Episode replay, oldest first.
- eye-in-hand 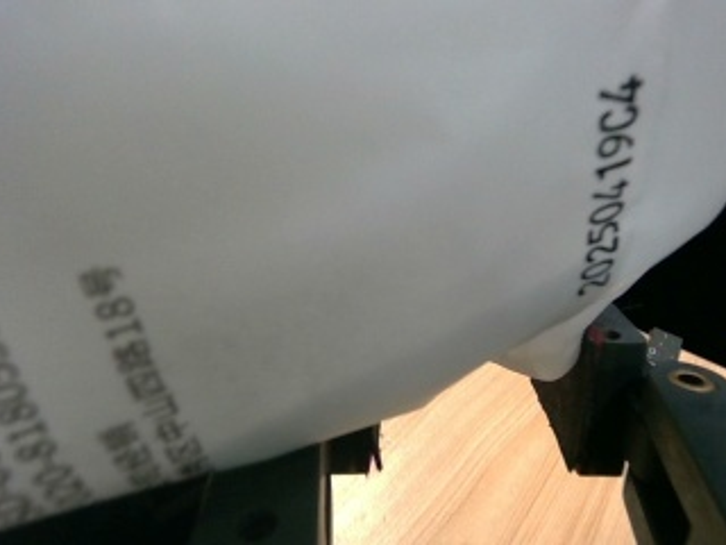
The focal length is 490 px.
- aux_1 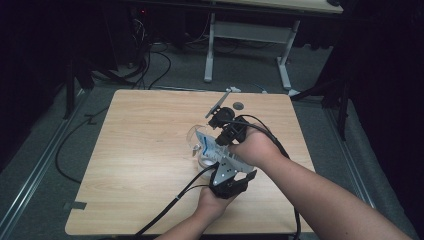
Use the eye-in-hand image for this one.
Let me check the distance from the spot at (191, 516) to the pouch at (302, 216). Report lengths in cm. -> about 3.8 cm
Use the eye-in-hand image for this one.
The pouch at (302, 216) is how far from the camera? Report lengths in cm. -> about 4.8 cm
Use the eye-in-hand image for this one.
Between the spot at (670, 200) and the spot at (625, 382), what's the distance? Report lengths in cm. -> about 3.0 cm
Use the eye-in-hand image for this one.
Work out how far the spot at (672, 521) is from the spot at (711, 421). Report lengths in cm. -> about 1.6 cm
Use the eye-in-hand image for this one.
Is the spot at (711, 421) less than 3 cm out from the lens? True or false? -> false
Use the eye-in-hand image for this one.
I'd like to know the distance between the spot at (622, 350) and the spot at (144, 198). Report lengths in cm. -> about 6.6 cm
